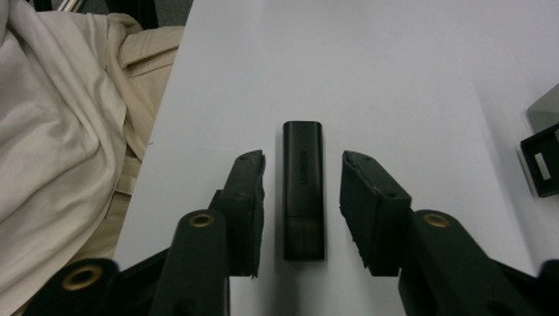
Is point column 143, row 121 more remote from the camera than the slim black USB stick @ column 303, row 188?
yes
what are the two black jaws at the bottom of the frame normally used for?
gripping and picking up objects
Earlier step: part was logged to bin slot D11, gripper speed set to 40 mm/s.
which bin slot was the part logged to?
The part was logged to bin slot D11.
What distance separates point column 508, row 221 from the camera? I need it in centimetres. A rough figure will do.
It's 12 centimeters away.
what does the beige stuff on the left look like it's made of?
It looks like woven fabric, with visible folds and seams.
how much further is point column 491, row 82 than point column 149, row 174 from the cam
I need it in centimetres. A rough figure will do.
By about 2 centimeters.
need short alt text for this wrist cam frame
A slim black stick lies on a white table between the open jaws of a black gripper.
